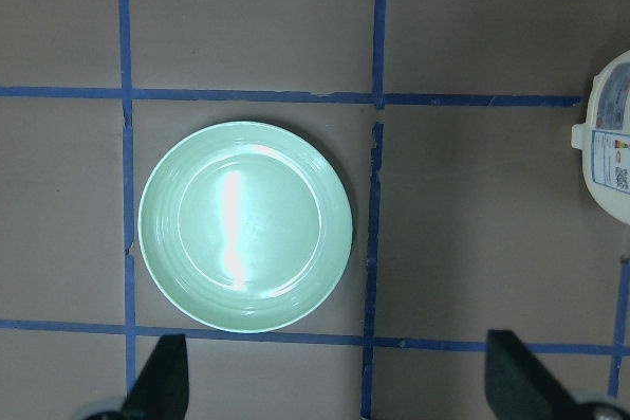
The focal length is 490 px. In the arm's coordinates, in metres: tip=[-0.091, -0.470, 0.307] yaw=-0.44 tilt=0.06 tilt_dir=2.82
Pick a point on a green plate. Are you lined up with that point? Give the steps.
Green plate: pixel (246, 223)
Where the gripper would land: (326, 192)
Error right in the picture ≈ -0.078 m
Error up in the picture ≈ -0.033 m
Picture right, in the arm's axes = (cos(yaw), sin(yaw)) = (cos(-0.44), sin(-0.44)) = (0.905, -0.426)
Picture up, in the arm's axes = (-sin(yaw), cos(yaw)) = (0.426, 0.905)
Move = error right * picture right + error up * picture up = -0.078 * (0.905, -0.426) + (-0.033) * (0.426, 0.905) = (-0.085, 0.003) m
Goal = tip + move = (-0.091, -0.470) + (-0.085, 0.003) = (-0.176, -0.467) m
Distance to move = sqrt((-0.085)^2 + 0.003^2) = 0.085 m
Lined up (within 0.02 m)? 0.085 >= 0.02, so no
